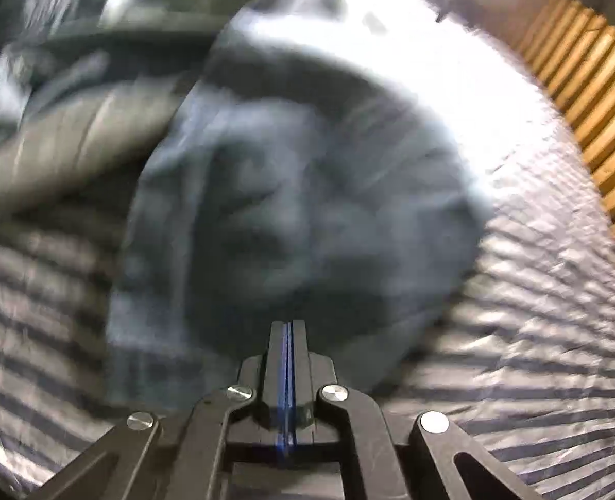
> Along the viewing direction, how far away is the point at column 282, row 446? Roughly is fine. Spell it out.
Six centimetres
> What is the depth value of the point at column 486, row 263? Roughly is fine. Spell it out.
Twenty-four centimetres
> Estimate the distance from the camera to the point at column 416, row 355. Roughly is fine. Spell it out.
Nineteen centimetres
